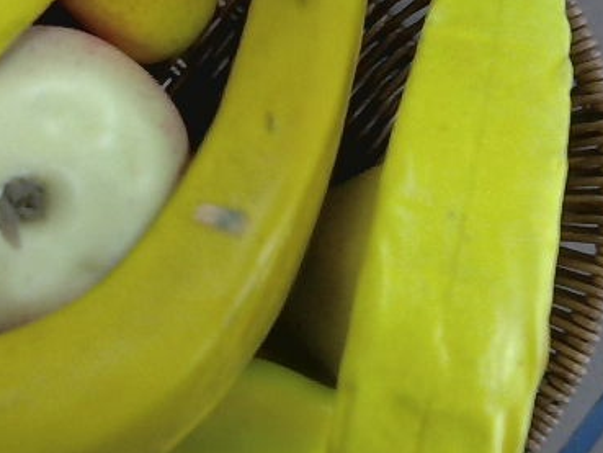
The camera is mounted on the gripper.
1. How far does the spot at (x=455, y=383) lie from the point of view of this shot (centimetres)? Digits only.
11.9
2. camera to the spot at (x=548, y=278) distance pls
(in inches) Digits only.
4.9
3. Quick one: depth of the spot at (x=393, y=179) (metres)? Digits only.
0.132
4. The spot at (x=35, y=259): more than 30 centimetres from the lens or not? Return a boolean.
False
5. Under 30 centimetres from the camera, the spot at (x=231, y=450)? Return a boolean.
True
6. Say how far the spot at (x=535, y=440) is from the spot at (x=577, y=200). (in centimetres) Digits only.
7.4
